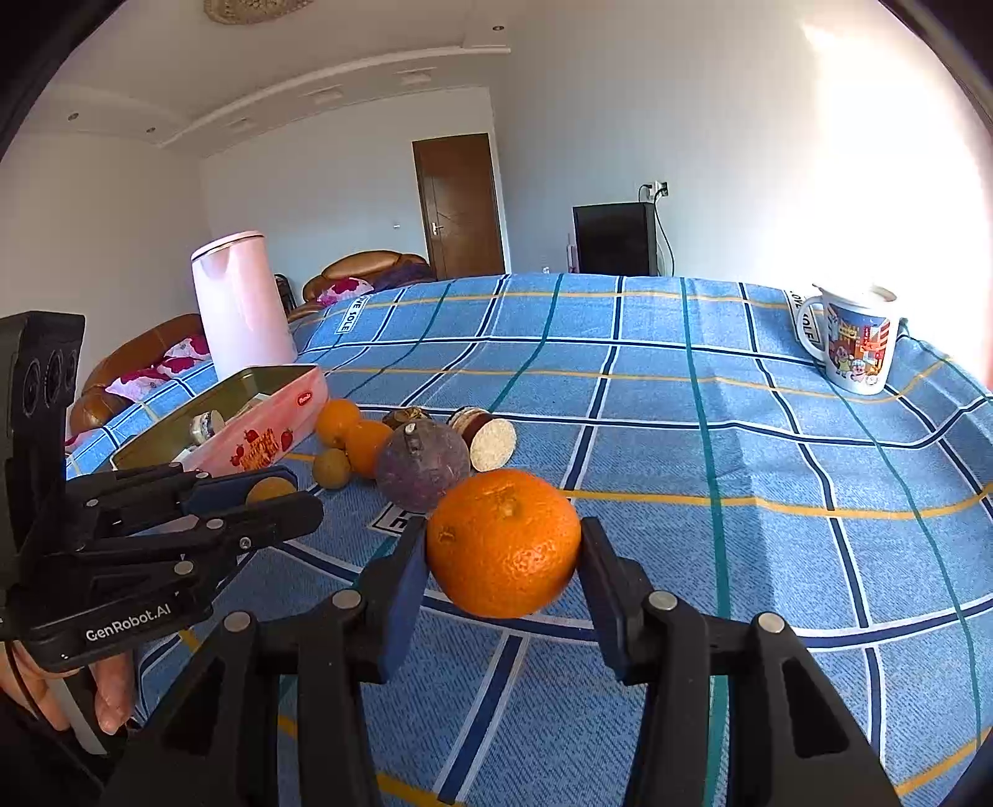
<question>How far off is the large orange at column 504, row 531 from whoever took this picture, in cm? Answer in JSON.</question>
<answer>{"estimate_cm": 9.7}</answer>
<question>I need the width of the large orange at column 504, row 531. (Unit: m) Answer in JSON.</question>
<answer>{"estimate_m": 0.043}</answer>
